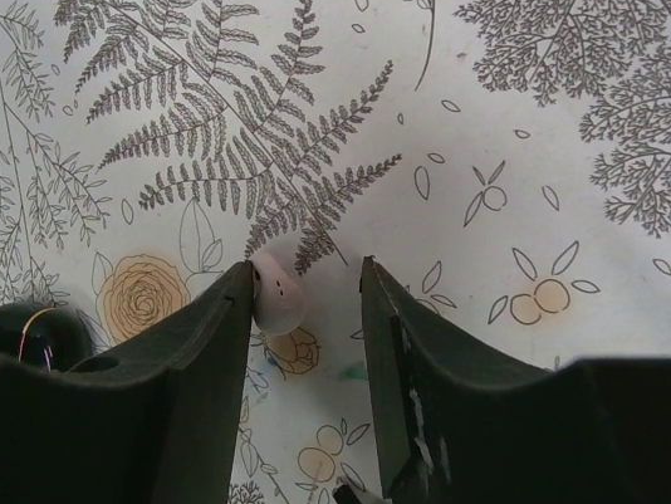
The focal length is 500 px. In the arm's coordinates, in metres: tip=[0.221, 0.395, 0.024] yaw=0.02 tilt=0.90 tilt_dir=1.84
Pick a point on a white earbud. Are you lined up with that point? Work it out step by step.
White earbud: pixel (279, 311)
Spot straight below the gripper: (317, 269)
Gap right in the image ≈ -0.009 m
Gap up in the image ≈ -0.012 m
Image right, in the arm's axes = (cos(yaw), sin(yaw)) = (cos(0.02), sin(0.02)) = (1.000, 0.020)
Image up, in the arm's axes = (-sin(yaw), cos(yaw)) = (-0.020, 1.000)
Move = gap right · image right + gap up · image up = -0.009 · (1.000, 0.020) + (-0.012) · (-0.020, 1.000) = (-0.009, -0.012) m
Target = tip + move = (0.221, 0.395) + (-0.009, -0.012) = (0.212, 0.383) m
Length of the move = √((-0.009)² + (-0.012)²) = 0.015 m
Lined up (within 0.02 m)? 0.015 < 0.02, so yes
